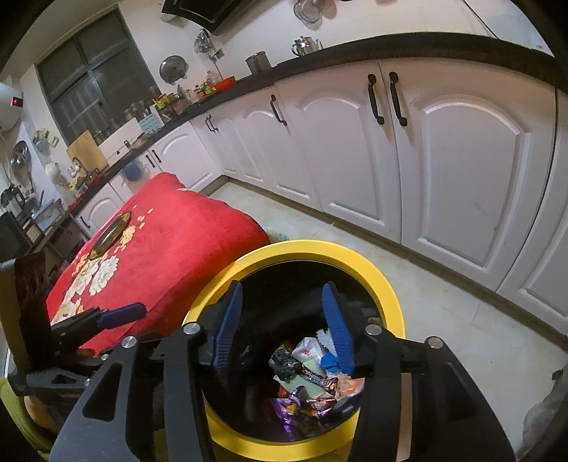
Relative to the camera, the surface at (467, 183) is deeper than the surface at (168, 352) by 28cm.
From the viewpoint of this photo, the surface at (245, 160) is 124cm away.
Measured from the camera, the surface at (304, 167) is 84cm away.
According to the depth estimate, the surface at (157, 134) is 138cm from the camera.
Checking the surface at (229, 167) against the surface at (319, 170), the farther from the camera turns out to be the surface at (229, 167).
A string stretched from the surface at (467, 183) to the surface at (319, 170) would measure 53cm.
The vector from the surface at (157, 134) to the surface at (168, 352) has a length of 182cm.
